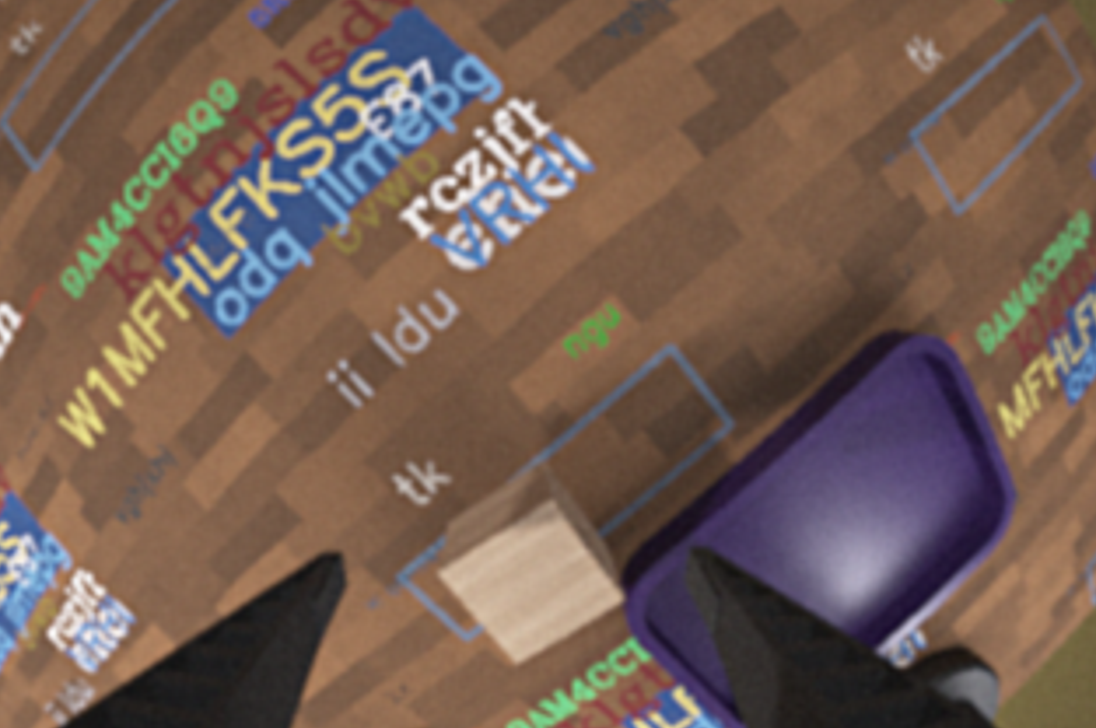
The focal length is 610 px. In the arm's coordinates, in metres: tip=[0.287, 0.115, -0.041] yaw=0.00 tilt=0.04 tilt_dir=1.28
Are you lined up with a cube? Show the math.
Cube: pixel (530, 565)
Going straight down, the gripper lands at: (515, 551)
Offset right in the picture ≈ 0.005 m
Offset up in the picture ≈ -0.005 m
Picture right, in the arm's axes = (cos(yaw), sin(yaw)) = (cos(0.00), sin(0.00)) = (1.000, 0.000)
Picture up, in the arm's axes = (-sin(yaw), cos(yaw)) = (0.000, 1.000)
Move = offset right × picture right + offset up × picture up = 0.005 × (1.000, 0.000) + (-0.005) × (0.000, 1.000) = (0.005, -0.005) m
New position = tip + move = (0.287, 0.115) + (0.005, -0.005) = (0.292, 0.110) m
Length of the move = √(0.005² + (-0.005)²) = 0.007 m
Lined up (within 0.02 m)? 0.007 < 0.02, so yes
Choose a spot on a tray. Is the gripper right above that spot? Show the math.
Tray: pixel (838, 512)
Going straight down, the gripper lands at: (515, 551)
Offset right in the picture ≈ 0.131 m
Offset up in the picture ≈ -0.009 m (measured in the arm's xy plane; from this camera angle, the point appears above the landing spot)
Picture right, in the arm's axes = (cos(yaw), sin(yaw)) = (cos(0.00), sin(0.00)) = (1.000, 0.000)
Picture up, in the arm's axes = (-sin(yaw), cos(yaw)) = (0.000, 1.000)
Move = offset right × picture right + offset up × picture up = 0.131 × (1.000, 0.000) + (-0.009) × (0.000, 1.000) = (0.131, -0.009) m
New position = tip + move = (0.287, 0.115) + (0.131, -0.009) = (0.418, 0.106) m
Length of the move = √(0.131² + (-0.009)²) = 0.131 m
Lined up (within 0.02 m)? 0.131 ≥ 0.02, so no
